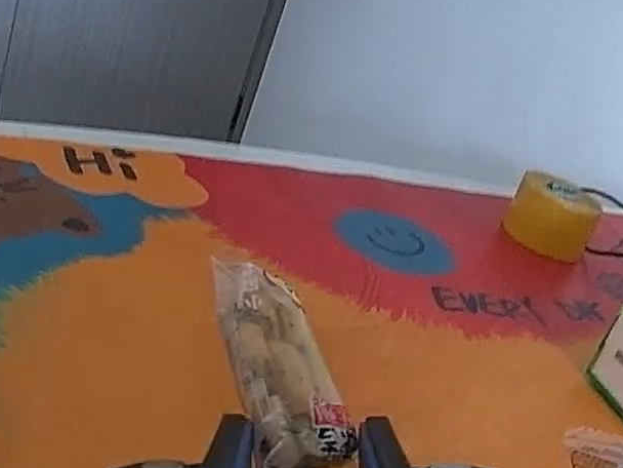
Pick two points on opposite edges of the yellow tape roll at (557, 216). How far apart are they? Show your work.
Physical span ≈ 7.7 cm
Edge pixels: (512, 199), (592, 237)
Span in pixels = sqrt((592 - 512)^2 + (237 - 199)^2) = 89 px
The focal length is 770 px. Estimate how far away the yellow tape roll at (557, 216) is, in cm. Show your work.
Distance from the camera = focal length * physical span / span in pixels = 770 * 7.7 / 89 = 66.6 cm
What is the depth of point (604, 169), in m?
1.061
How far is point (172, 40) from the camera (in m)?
1.956
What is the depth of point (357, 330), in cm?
43.6
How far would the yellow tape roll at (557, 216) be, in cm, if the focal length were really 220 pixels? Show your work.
Distance from the camera = focal length * physical span / span in pixels = 220 * 7.7 / 89 = 19.0 cm
